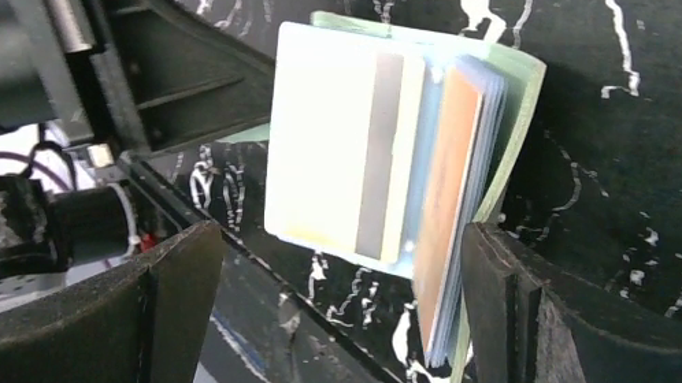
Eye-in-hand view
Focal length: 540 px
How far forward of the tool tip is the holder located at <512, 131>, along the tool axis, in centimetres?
1.7 centimetres.
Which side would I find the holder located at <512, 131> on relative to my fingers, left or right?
Right.
